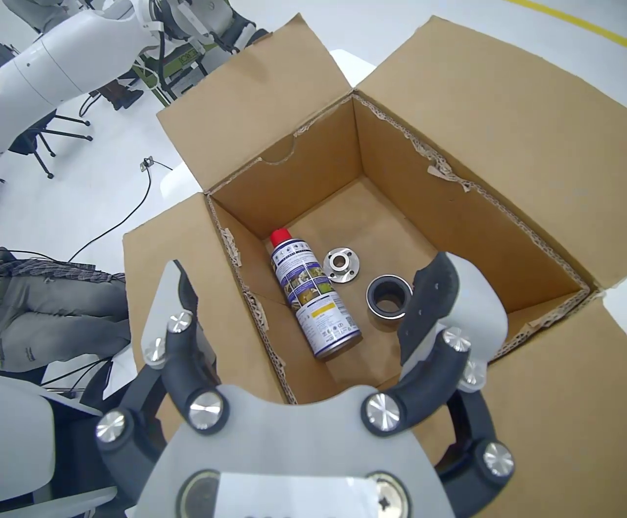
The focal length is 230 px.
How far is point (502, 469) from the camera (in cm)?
5.3
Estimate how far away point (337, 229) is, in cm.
39.3
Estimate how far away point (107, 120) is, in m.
2.258
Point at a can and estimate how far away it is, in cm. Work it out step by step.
Location: (313, 299)
Edge pixels: (288, 302), (329, 278)
Span in the image = sqrt((329 - 288)**2 + (302 - 278)**2) = 48 px
Physical span ~ 6.4 cm
Distance from the camera = focal length * physical span / span in the image = 230 * 6.4 / 48 = 30.7 cm
